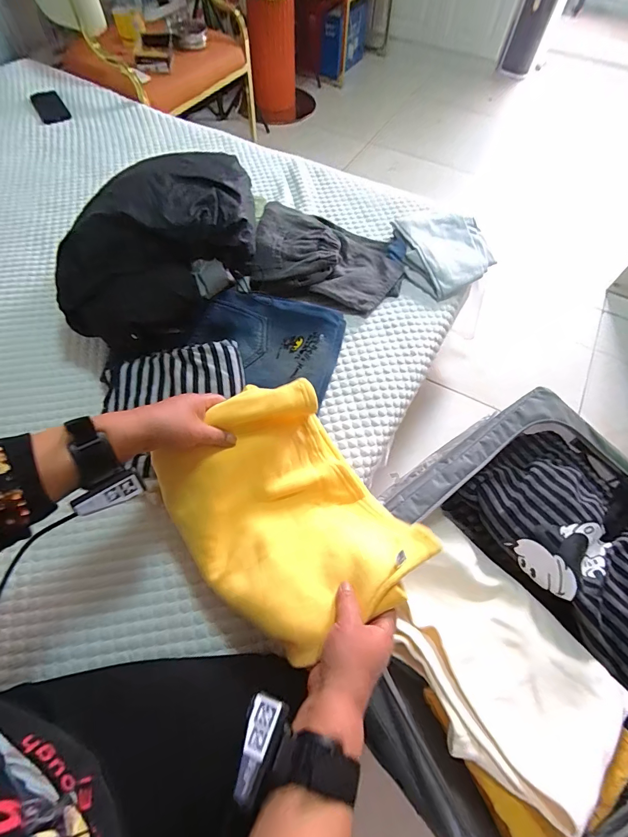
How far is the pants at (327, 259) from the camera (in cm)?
78.6
